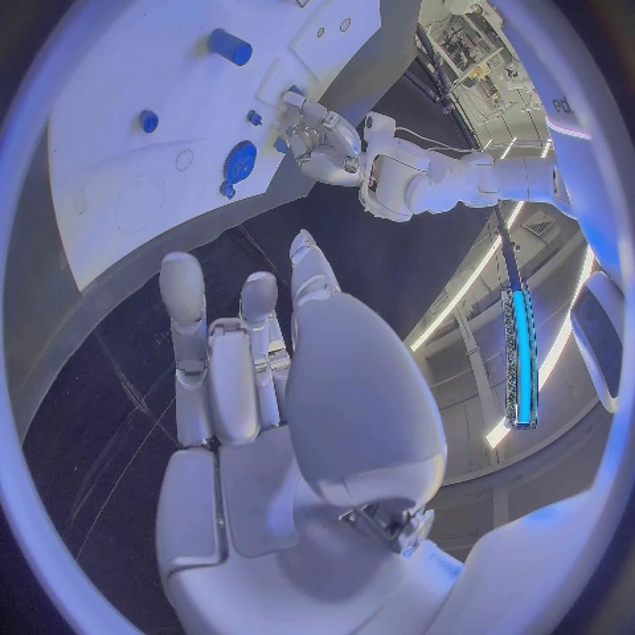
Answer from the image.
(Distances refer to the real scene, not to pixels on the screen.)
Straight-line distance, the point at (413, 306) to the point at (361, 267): 0.496 m.
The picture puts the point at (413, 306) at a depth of 1.231 m.
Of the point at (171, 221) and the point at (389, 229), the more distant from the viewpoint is the point at (389, 229).
